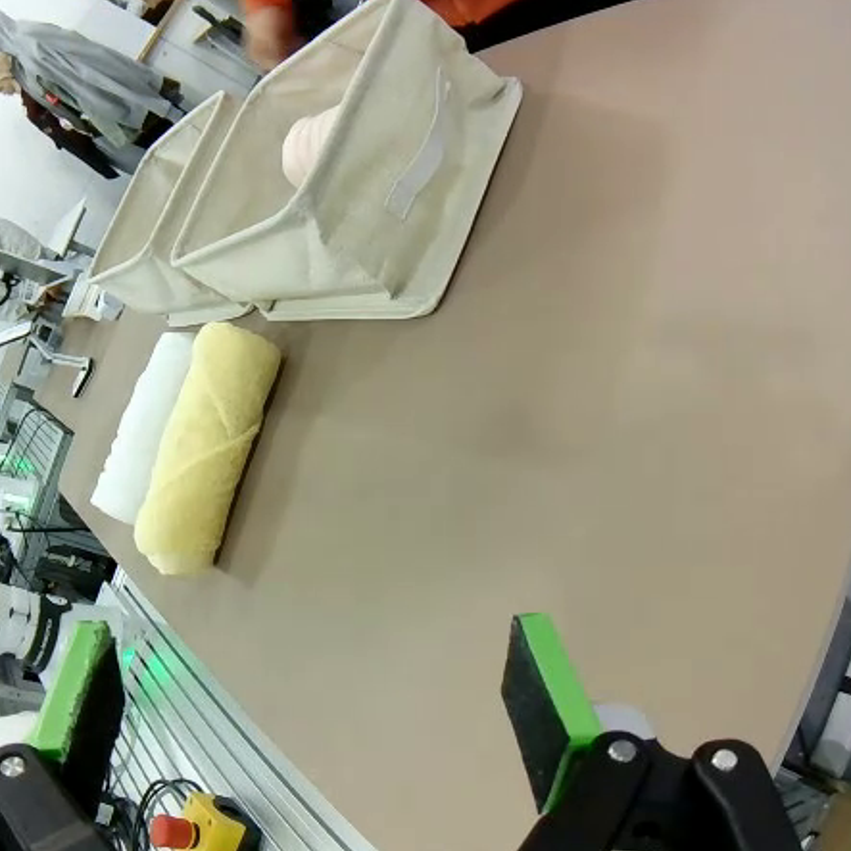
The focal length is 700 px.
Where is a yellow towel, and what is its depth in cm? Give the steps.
Position in the image: (218, 413)
Opposite edges: (163, 573), (245, 331)
Apparent span = √((245 - 163)² + (573 - 331)²) = 256 px
Physical span ≈ 22.1 cm
Depth = focal length × physical span / apparent span = 700 × 22.1 / 256 = 60.4 cm
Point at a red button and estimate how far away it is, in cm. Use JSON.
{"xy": [171, 832], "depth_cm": 62.9}
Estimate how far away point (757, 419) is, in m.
0.267
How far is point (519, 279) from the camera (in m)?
0.421
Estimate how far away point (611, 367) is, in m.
0.345
